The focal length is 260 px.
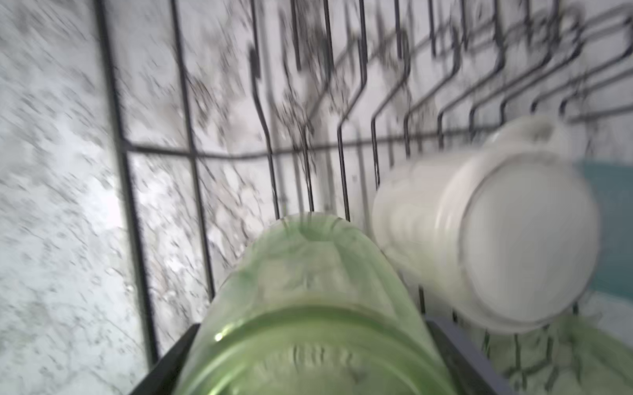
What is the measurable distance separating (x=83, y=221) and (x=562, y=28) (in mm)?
426

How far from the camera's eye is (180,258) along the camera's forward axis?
210 millimetres

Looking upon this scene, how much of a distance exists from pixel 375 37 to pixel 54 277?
0.311 m

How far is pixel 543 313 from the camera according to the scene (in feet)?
0.389

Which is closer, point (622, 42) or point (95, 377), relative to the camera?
point (95, 377)

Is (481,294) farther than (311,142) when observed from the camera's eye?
No

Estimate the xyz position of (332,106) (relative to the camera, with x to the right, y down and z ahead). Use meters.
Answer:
(0.013, -0.070, 0.215)

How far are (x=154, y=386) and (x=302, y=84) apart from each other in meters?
0.199

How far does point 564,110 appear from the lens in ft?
0.766

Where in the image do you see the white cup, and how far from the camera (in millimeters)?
[486,242], 115 millimeters

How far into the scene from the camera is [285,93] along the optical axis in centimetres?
21.1

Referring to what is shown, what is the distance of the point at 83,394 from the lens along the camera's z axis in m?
0.206

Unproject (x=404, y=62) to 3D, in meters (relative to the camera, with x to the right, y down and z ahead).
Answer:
(0.073, -0.105, 0.219)

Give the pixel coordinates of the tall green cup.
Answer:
[311, 275]

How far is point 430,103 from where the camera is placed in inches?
8.74

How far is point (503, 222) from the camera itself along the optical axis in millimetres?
115

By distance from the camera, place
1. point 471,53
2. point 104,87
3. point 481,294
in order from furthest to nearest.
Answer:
point 471,53, point 104,87, point 481,294

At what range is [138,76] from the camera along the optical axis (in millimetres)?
202

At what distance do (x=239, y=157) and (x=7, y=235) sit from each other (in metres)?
0.184
